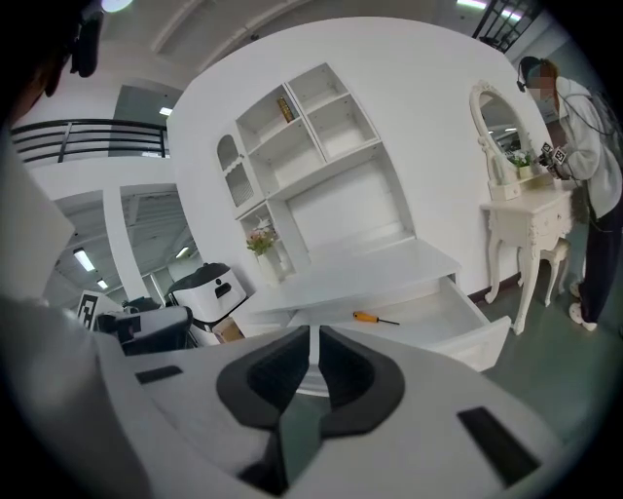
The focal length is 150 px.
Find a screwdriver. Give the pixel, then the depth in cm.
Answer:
(367, 317), 47.1 centimeters
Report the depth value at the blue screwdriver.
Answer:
no blue screwdriver in this image
